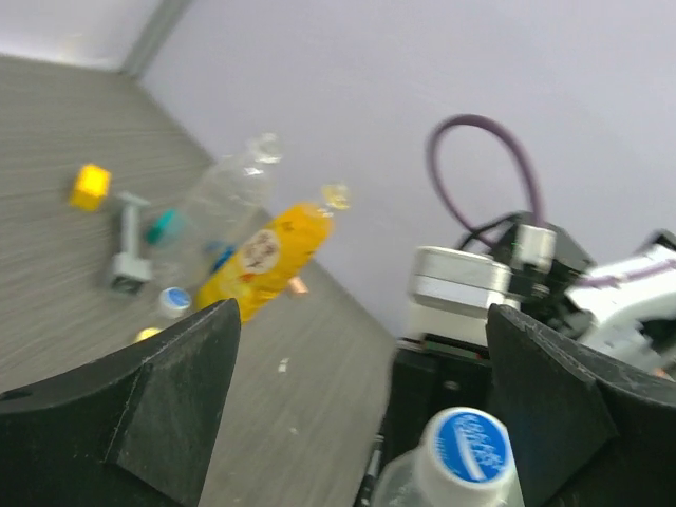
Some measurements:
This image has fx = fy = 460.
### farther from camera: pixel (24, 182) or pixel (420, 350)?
pixel (24, 182)

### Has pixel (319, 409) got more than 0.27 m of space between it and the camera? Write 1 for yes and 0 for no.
1

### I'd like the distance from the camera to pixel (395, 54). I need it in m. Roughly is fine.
0.73

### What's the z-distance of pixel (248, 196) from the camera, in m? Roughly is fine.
0.48

